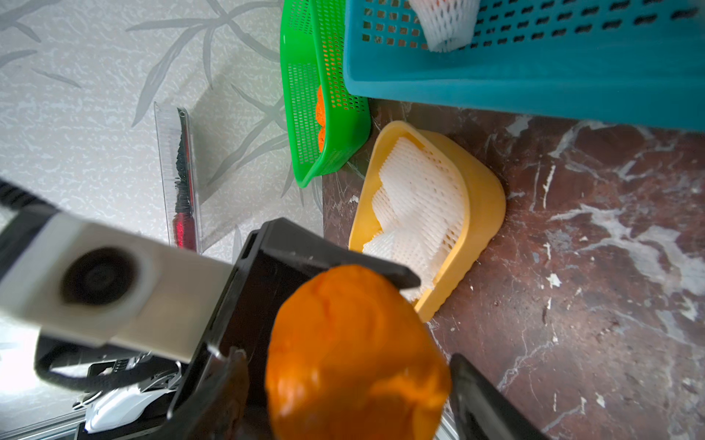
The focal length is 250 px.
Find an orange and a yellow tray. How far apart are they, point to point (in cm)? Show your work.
Orange: pixel (358, 376), depth ≈ 7.1 cm
Yellow tray: pixel (483, 193), depth ≈ 20.4 cm
Offset across the image ≈ 12.7 cm
Depth offset = 20.4 - 7.1 = 13.3 cm
Distance = sqrt(offset across the image^2 + depth offset^2) = sqrt(12.7^2 + 13.3^2) = 18.4 cm
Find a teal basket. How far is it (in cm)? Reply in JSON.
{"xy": [606, 60], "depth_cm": 16.0}
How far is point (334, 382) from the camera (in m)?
0.071
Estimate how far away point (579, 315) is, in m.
0.188
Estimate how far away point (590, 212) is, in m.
0.176
